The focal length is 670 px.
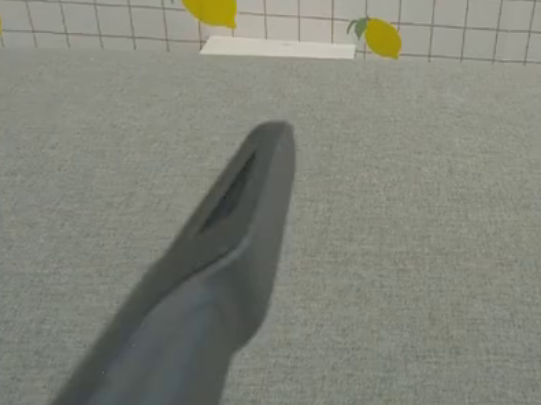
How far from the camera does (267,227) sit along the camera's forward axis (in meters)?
0.09

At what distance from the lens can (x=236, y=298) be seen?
0.09m

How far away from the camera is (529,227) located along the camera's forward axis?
0.999 feet

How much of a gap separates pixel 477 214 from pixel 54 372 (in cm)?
18.8

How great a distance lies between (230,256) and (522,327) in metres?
0.21

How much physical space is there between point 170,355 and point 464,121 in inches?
13.43

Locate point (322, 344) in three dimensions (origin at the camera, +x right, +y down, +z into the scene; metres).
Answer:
(0.021, 0.054, 0.269)

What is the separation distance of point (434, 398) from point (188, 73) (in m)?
0.29

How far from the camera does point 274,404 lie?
252 mm

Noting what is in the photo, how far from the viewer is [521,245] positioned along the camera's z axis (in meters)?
0.30

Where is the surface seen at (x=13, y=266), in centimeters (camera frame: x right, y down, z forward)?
(-10.8, 2.5, 31.7)

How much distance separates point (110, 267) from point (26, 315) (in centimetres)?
3.6

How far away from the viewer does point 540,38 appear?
0.93 m

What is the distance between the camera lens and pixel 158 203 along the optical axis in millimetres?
342

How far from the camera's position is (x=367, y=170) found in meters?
0.35

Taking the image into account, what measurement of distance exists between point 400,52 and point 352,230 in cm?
70.9

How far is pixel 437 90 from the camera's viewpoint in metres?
0.42

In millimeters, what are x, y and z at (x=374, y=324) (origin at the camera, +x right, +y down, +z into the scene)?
(42, 48, 272)
